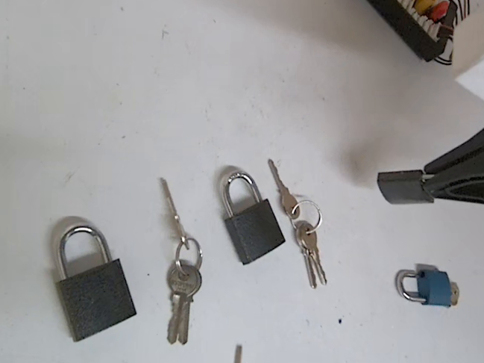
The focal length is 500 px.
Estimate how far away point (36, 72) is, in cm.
26.5
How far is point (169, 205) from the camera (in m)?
0.286
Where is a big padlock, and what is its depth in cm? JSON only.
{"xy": [94, 293], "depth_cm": 24.4}
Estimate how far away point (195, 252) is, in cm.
28.7
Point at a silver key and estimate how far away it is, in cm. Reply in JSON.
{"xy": [183, 277], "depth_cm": 27.8}
